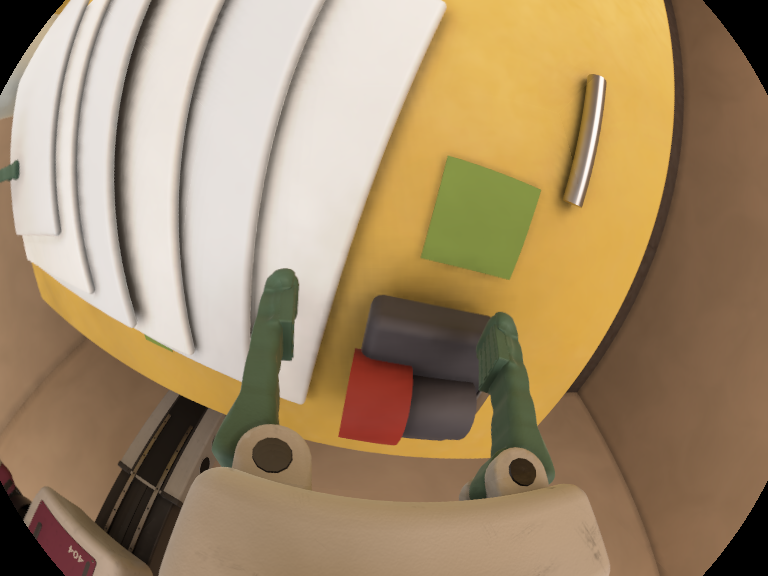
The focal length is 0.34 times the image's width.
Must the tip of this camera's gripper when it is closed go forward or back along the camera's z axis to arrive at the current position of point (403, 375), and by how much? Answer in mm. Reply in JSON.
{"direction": "forward", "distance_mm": 25}

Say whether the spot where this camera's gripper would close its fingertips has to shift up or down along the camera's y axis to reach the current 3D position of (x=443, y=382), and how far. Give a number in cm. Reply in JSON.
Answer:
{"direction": "down", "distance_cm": 5.3}

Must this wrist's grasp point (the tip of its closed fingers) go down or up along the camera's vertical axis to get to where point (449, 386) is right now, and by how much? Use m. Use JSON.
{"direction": "down", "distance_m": 0.055}

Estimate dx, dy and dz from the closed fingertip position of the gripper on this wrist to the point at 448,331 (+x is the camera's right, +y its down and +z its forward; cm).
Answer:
(3.6, 1.4, 2.6)

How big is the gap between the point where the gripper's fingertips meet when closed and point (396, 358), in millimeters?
46

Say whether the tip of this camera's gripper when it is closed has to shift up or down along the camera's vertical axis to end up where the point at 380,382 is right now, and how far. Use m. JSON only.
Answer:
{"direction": "down", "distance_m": 0.045}

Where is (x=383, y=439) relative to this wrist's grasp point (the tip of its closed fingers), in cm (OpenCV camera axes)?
(-0.6, 8.5, 1.5)

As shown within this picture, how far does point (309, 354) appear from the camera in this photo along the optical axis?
0.225 metres

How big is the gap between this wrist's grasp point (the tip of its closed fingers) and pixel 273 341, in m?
0.068

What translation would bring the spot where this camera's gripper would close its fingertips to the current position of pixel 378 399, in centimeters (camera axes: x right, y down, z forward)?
(-0.9, 5.4, 1.2)

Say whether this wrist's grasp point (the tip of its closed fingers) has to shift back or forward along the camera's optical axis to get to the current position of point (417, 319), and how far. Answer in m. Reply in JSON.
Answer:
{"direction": "forward", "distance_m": 0.029}

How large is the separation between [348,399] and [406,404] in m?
0.036

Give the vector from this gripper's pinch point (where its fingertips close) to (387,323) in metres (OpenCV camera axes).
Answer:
(-0.003, 0.008, 0.022)

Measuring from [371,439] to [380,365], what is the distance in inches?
2.03

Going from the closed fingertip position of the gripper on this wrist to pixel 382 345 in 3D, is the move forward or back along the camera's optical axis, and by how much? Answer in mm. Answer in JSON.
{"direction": "forward", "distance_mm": 27}

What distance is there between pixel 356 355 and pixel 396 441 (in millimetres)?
65

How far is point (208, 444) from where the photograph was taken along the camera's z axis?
1.520 feet

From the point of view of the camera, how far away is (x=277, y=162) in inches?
6.06

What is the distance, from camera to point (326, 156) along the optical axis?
15.3 centimetres

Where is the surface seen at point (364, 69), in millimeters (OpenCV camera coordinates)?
(-13, -141, 125)
